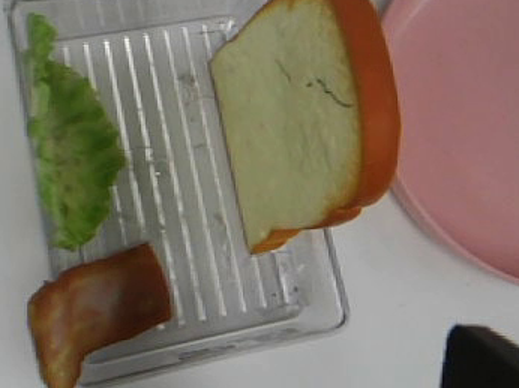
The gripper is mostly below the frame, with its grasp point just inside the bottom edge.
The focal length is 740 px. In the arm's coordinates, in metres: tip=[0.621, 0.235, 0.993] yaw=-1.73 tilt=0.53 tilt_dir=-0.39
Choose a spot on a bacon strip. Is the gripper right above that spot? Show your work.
Bacon strip: at (104, 301)
Spot straight below the gripper: (94, 325)
Offset right in the picture ≈ 0.004 m
Offset up in the picture ≈ 0.013 m
Picture right, in the arm's axes = (cos(yaw), sin(yaw)) = (cos(-1.73), sin(-1.73)) = (-0.159, -0.987)
Picture up, in the arm's axes = (-sin(yaw), cos(yaw)) = (0.987, -0.159)
Move = offset right · picture right + offset up · picture up = 0.004 · (-0.159, -0.987) + 0.013 · (0.987, -0.159) = (0.012, -0.006) m
Goal = tip + move = (0.621, 0.235) + (0.012, -0.006) = (0.633, 0.229) m
Length of the move = √(0.012² + (-0.006)²) = 0.013 m
Lined up (within 0.02 m)? 0.013 < 0.02, so yes
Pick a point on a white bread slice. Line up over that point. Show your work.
White bread slice: at (303, 77)
Spot straight below the gripper: (94, 325)
Offset right in the picture ≈ 0.078 m
Offset up in the picture ≈ 0.107 m
Picture right, in the arm's axes = (cos(yaw), sin(yaw)) = (cos(-1.73), sin(-1.73)) = (-0.159, -0.987)
Picture up, in the arm's axes = (-sin(yaw), cos(yaw)) = (0.987, -0.159)
Move = offset right · picture right + offset up · picture up = 0.078 · (-0.159, -0.987) + 0.107 · (0.987, -0.159) = (0.093, -0.094) m
Goal = tip + move = (0.621, 0.235) + (0.093, -0.094) = (0.714, 0.141) m
Length of the move = √(0.093² + (-0.094)²) = 0.132 m
Lined up before the move (within 0.02 m)? 0.132 ≥ 0.02, so no
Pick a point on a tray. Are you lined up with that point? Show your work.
Tray: at (140, 26)
Spot straight below the gripper: (94, 325)
Offset right in the picture ≈ 0.020 m
Offset up in the picture ≈ 0.164 m
Picture right, in the arm's axes = (cos(yaw), sin(yaw)) = (cos(-1.73), sin(-1.73)) = (-0.159, -0.987)
Picture up, in the arm's axes = (-sin(yaw), cos(yaw)) = (0.987, -0.159)
Move = offset right · picture right + offset up · picture up = 0.020 · (-0.159, -0.987) + 0.164 · (0.987, -0.159) = (0.159, -0.046) m
Goal = tip + move = (0.621, 0.235) + (0.159, -0.046) = (0.780, 0.189) m
Length of the move = √(0.159² + (-0.046)²) = 0.166 m
Lined up (within 0.02 m)? 0.166 ≥ 0.02, so no
